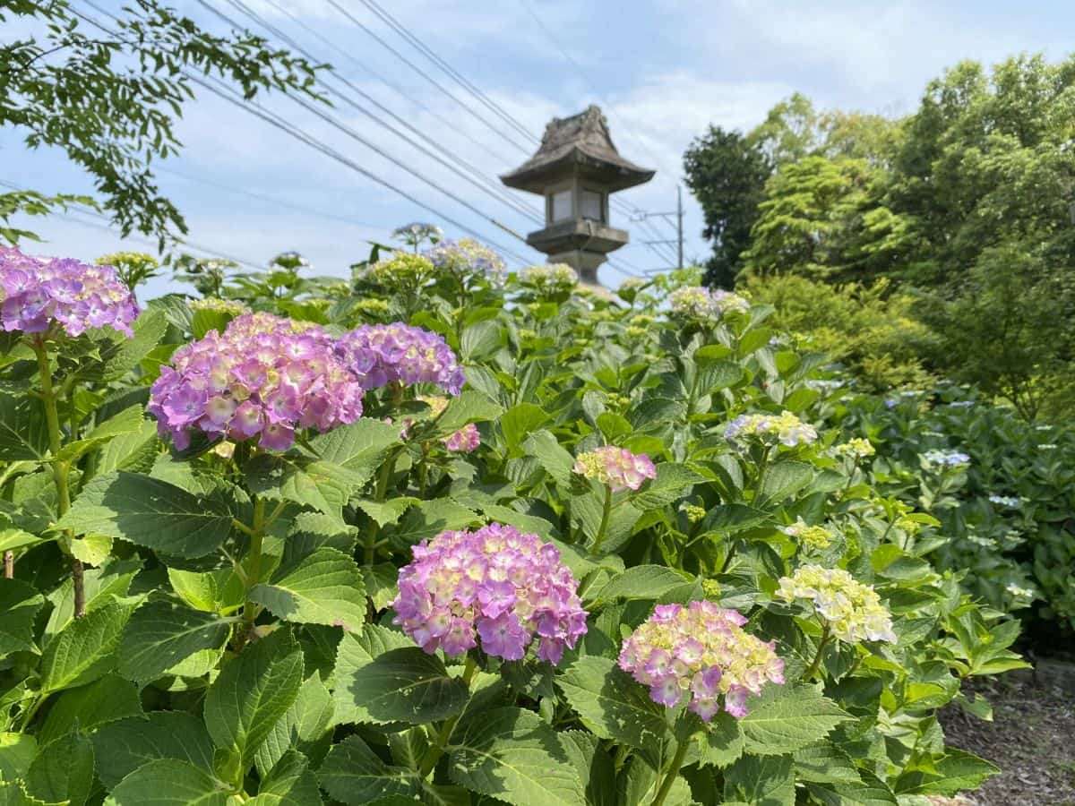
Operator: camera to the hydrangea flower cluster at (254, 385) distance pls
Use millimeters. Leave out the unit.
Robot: 759
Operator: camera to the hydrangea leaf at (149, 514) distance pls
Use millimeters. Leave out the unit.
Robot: 766
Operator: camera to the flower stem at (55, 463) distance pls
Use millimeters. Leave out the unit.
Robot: 827
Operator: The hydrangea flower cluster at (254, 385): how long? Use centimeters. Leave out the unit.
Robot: 16.8
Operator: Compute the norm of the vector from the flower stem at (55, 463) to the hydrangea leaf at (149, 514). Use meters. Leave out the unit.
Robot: 0.128
